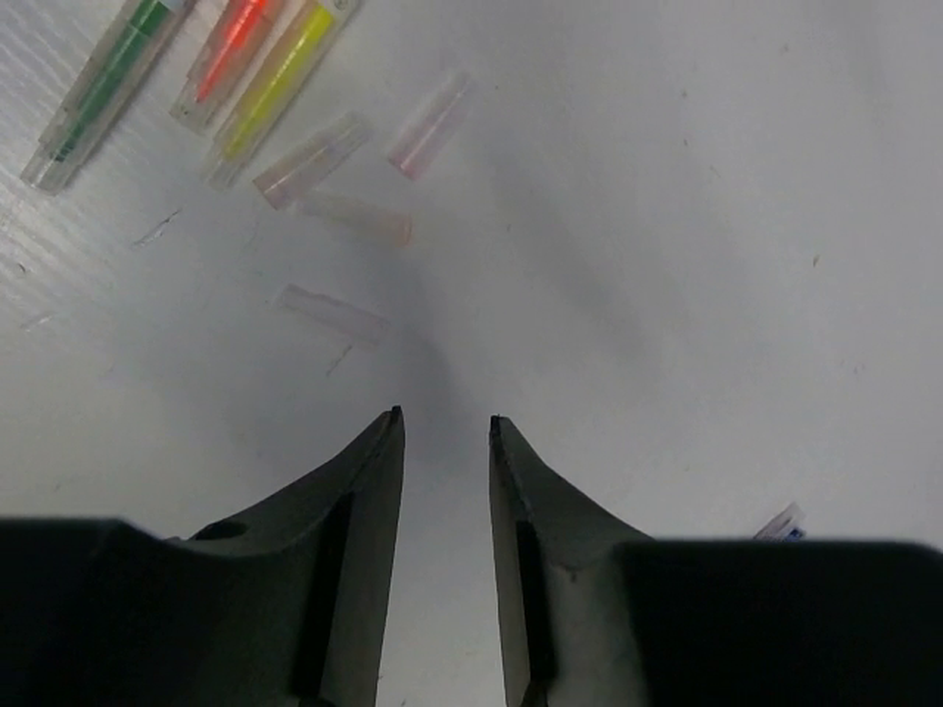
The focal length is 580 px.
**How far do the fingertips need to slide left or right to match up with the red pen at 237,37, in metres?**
left by 0.053 metres

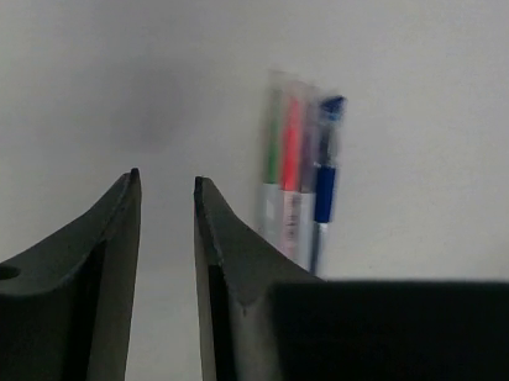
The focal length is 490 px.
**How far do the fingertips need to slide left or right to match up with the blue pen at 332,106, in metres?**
right by 0.075 metres

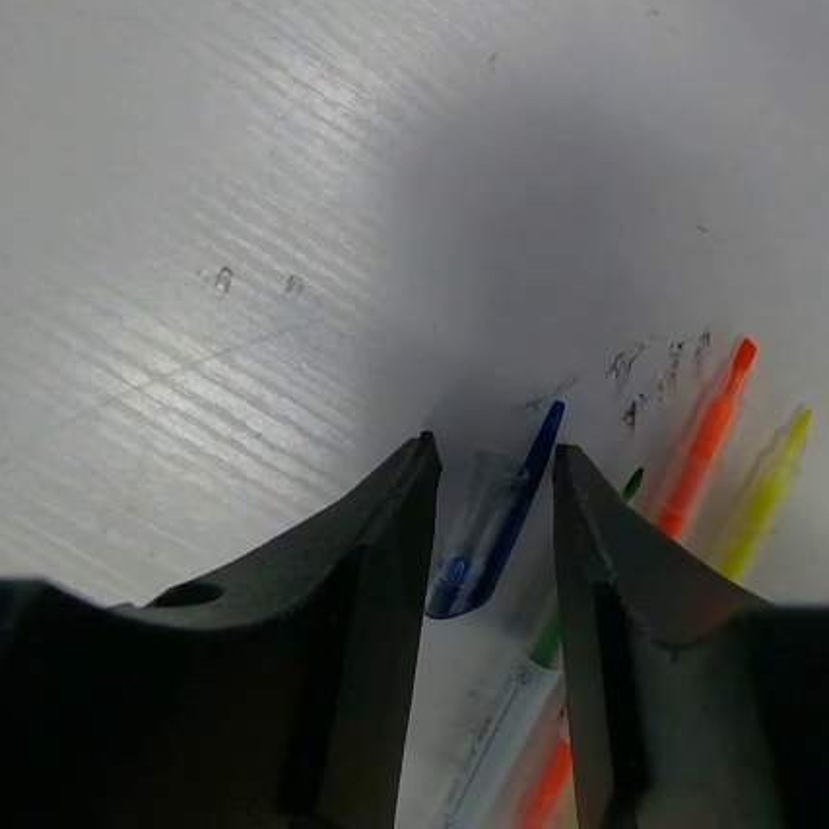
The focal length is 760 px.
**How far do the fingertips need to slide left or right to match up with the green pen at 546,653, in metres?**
right by 0.011 metres

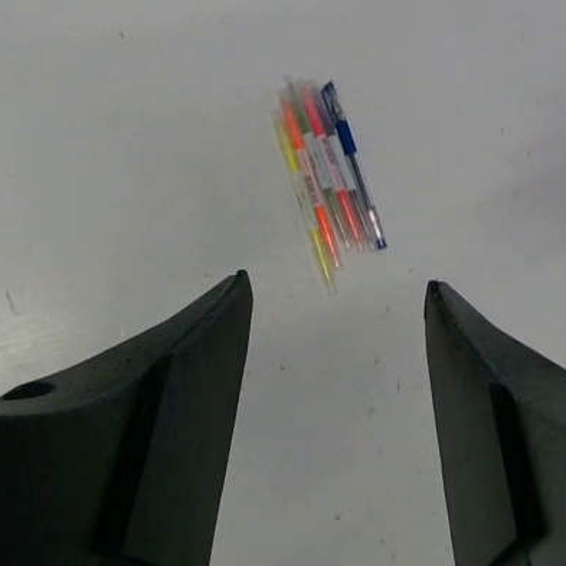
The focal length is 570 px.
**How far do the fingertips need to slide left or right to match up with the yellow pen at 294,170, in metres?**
left by 0.051 metres

